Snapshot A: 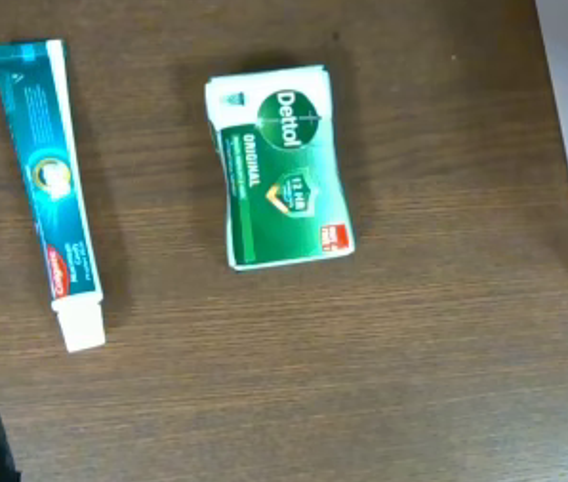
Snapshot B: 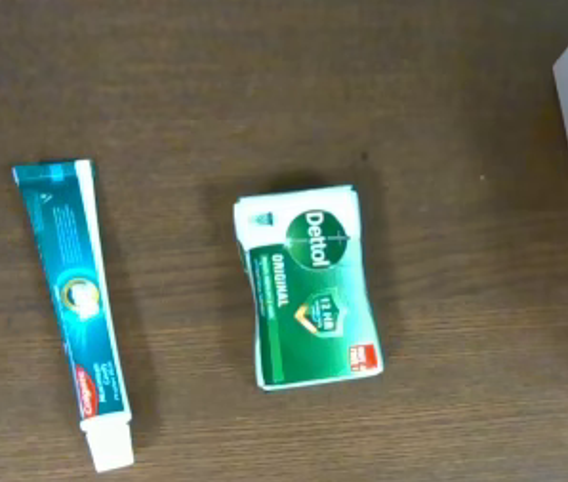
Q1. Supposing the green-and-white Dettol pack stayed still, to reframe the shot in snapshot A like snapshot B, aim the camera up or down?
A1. up

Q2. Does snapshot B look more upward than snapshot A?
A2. yes

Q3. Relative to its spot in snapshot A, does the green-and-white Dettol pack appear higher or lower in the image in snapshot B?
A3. lower

